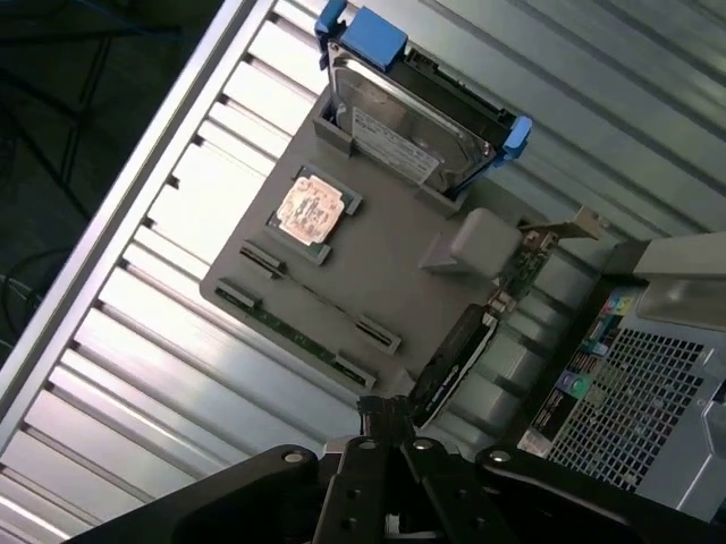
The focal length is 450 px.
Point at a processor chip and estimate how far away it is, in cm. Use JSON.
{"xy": [311, 209], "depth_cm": 34.7}
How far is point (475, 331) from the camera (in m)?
0.291
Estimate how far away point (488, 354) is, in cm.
37.5
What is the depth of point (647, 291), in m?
0.318
